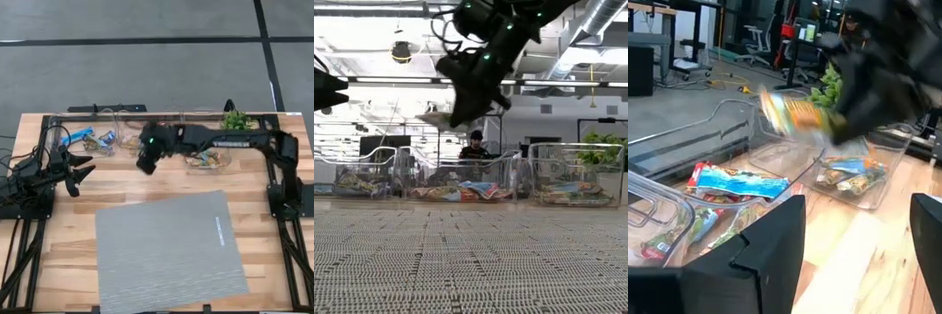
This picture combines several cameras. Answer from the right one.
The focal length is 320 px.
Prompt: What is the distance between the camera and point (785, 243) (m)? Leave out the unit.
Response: 0.08

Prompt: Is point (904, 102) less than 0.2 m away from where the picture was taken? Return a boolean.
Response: False

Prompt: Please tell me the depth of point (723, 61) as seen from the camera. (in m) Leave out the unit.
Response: 5.64

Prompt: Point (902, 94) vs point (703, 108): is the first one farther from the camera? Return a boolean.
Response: False

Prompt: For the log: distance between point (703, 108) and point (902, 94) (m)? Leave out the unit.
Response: 3.71

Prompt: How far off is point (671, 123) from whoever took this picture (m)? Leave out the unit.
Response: 3.23

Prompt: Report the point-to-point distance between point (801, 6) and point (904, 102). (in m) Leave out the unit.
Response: 4.98

